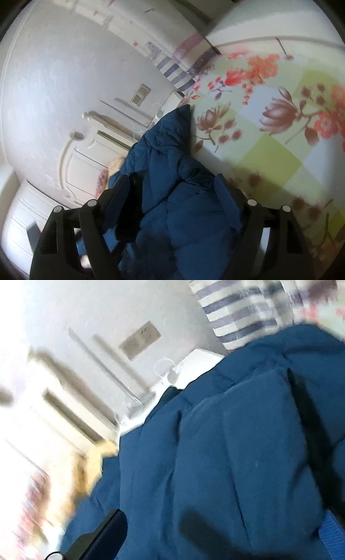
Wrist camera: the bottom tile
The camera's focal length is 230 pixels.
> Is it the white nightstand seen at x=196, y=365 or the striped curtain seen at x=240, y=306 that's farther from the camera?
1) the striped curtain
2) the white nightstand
2
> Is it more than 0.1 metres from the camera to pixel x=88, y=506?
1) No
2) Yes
2
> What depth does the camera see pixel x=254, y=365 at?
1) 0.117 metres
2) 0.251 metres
2
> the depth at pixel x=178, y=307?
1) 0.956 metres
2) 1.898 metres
1
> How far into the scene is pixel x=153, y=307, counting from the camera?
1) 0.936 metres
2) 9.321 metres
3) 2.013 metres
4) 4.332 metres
1
